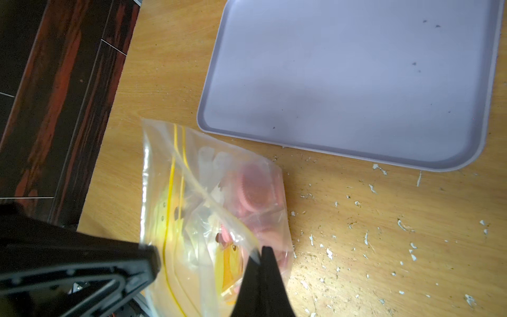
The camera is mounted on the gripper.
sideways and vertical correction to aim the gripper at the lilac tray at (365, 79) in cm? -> To face the lilac tray at (365, 79) head-on, the hand should translate 13.9 cm to the right and 6.9 cm up.
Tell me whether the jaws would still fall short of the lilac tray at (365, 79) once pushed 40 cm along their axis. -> no
